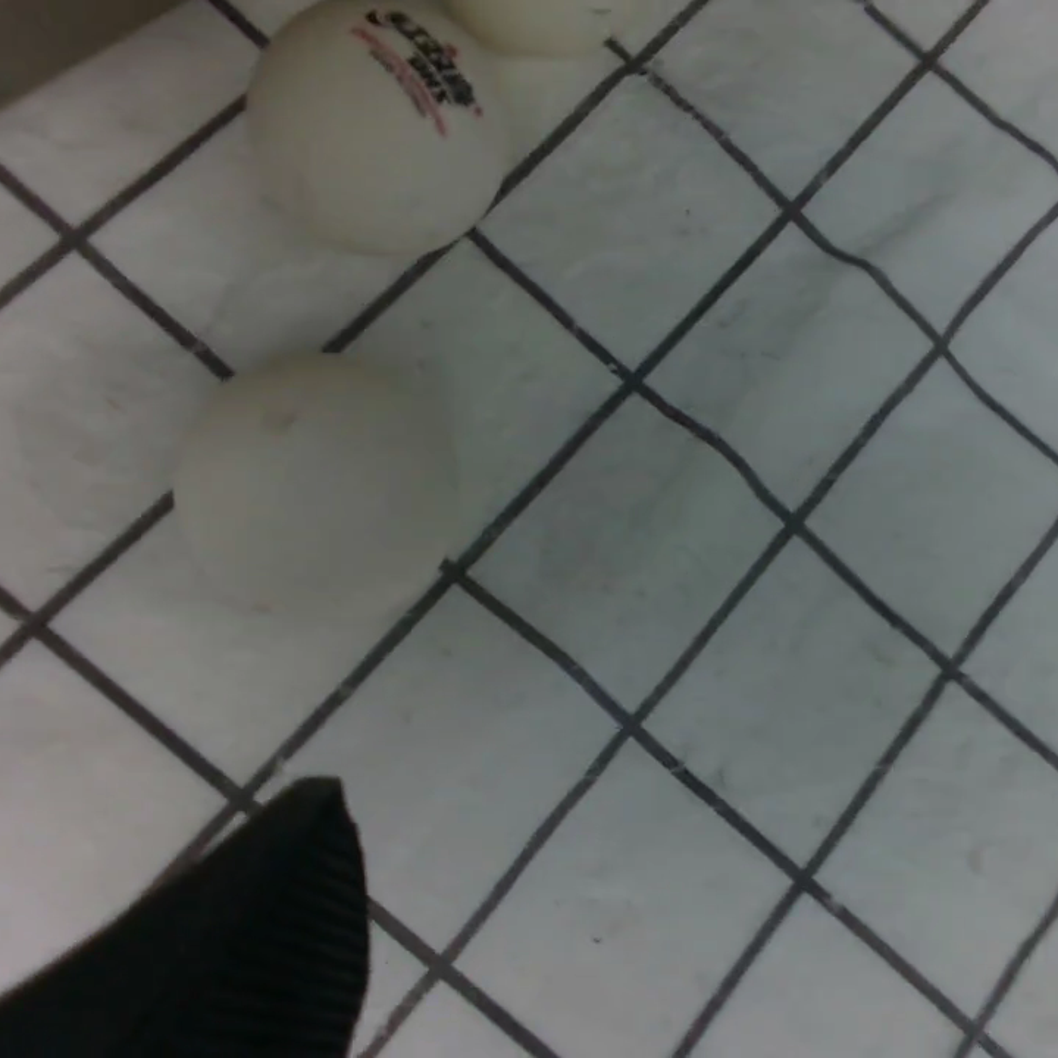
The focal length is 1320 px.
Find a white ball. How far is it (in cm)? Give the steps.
Position in the image: (376, 100)
Opposite edges: (249, 127), (507, 127)
Span in pixels = 507 - 249 = 258 px
Physical span ≈ 3.9 cm
Depth = focal length * physical span / span in pixels = 1320 * 3.9 / 258 = 20.0 cm
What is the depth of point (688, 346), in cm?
24.1
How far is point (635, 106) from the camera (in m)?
0.25
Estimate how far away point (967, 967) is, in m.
0.23
